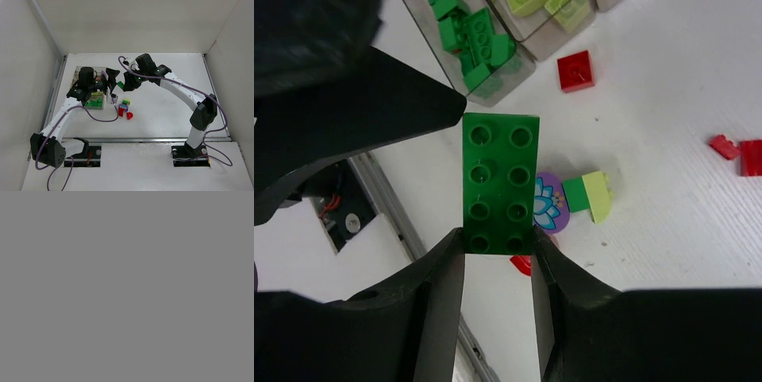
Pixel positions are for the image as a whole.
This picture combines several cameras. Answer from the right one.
<question>Find which of the red brick near x=575, y=70 and the dark green two-by-four lego near x=498, y=183 lies farther from the camera.
(A) the red brick
(B) the dark green two-by-four lego</question>
<answer>(A) the red brick</answer>
<question>Tell me the actual length of the dark green two-by-four lego near x=498, y=183.
(A) 23.1 cm
(B) 6.1 cm
(C) 3.1 cm
(D) 11.9 cm</question>
<answer>(B) 6.1 cm</answer>
<question>Can you estimate how far the dark green two-by-four lego near x=498, y=183 is from the red brick near x=575, y=70?
(A) 47.3 cm
(B) 22.2 cm</question>
<answer>(B) 22.2 cm</answer>
<question>Am I right that the red brick near x=575, y=70 is wider than 2.2 cm?
(A) No
(B) Yes</question>
<answer>(B) Yes</answer>
<question>What width must the gripper clear to close on the dark green two-by-four lego near x=498, y=183?
(A) 6.6 cm
(B) 3.0 cm</question>
<answer>(B) 3.0 cm</answer>
